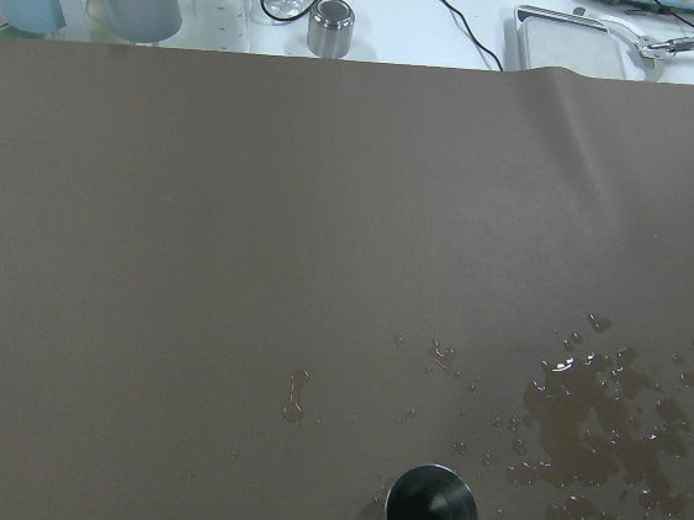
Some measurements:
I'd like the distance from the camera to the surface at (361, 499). Depth: 38.5 centimetres.
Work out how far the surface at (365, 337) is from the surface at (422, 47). Approximately 49.3 centimetres.
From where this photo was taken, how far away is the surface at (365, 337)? That's 44.3 centimetres.
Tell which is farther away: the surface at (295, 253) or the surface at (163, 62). The surface at (163, 62) is the more distant one.
